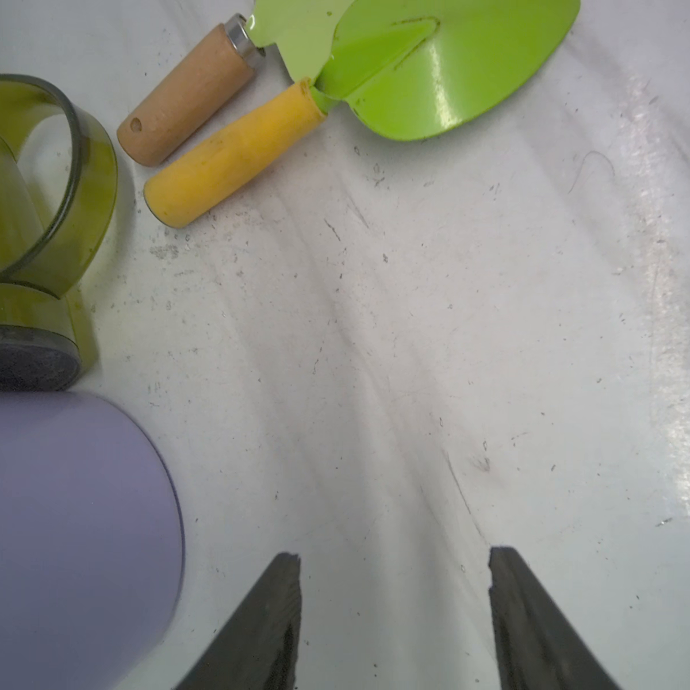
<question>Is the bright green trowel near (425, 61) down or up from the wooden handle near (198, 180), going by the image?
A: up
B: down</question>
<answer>A: up</answer>
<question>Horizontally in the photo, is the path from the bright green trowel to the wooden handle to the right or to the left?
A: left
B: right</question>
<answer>A: left</answer>
